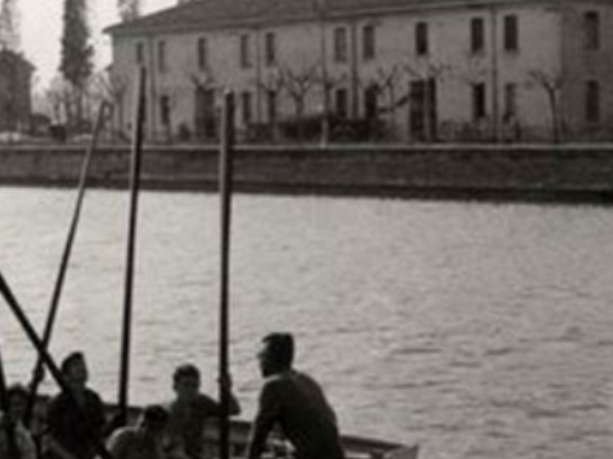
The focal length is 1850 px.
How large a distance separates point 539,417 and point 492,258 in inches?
871

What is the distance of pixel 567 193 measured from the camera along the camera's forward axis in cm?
6124

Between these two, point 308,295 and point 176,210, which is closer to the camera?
point 308,295

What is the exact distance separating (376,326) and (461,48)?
44.8 m

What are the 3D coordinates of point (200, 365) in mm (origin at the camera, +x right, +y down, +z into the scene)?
(-1826, 2349, 31951)

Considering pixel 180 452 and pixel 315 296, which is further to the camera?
pixel 315 296

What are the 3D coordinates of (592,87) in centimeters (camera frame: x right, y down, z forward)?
(1193, -592, 7770)

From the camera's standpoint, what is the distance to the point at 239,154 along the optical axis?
74.3 m

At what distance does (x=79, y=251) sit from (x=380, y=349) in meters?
23.7

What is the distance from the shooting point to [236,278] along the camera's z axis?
4566cm

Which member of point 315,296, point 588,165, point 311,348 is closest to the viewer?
point 311,348

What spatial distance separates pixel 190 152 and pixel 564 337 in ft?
142

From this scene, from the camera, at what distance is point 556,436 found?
2417cm

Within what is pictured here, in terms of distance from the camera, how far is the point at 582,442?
23.7m

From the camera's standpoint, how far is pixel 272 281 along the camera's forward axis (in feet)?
147

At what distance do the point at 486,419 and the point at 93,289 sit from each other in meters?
21.6

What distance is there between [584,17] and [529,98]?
414 centimetres

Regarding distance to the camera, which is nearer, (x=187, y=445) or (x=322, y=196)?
(x=187, y=445)

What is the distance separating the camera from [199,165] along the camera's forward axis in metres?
75.5

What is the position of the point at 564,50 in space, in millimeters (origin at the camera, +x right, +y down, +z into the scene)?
(10567, -7347, 76360)

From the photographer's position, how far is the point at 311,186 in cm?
7117

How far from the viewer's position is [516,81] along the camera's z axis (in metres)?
77.5

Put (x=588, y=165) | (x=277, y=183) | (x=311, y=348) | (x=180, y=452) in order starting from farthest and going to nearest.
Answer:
(x=277, y=183) > (x=588, y=165) > (x=311, y=348) > (x=180, y=452)
